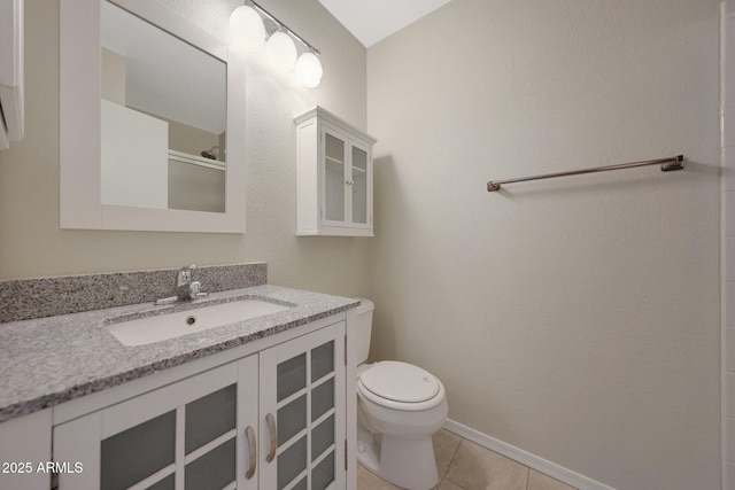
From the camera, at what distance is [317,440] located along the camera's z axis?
32.2 inches

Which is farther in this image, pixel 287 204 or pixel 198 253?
pixel 287 204

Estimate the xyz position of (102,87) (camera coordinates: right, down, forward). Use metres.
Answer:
(-0.81, -0.48, 0.83)

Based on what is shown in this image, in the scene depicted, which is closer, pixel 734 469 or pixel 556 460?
pixel 734 469

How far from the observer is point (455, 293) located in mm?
1508

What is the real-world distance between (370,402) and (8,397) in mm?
1058

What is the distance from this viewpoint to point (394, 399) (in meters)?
1.12

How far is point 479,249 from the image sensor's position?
1.43 m

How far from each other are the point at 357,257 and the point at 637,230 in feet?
4.44

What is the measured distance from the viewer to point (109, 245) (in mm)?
838

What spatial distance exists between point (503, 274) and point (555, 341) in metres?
0.36

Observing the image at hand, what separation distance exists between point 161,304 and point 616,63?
1936mm

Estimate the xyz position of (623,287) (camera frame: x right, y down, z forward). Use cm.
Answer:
(104, 17, 110)

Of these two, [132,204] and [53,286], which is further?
[132,204]

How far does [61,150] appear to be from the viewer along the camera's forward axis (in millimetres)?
758

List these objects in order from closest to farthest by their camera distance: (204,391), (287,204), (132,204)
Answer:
(204,391) → (132,204) → (287,204)

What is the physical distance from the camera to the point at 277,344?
2.25 feet

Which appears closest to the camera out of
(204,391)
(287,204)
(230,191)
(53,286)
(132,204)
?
(204,391)

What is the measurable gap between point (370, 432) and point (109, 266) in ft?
4.47

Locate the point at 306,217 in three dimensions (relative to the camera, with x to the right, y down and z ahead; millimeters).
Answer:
(-307, -138, 1345)

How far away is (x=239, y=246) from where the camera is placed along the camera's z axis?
116 cm

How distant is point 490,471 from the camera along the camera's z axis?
1.27 meters

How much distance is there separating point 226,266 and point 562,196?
1482 mm
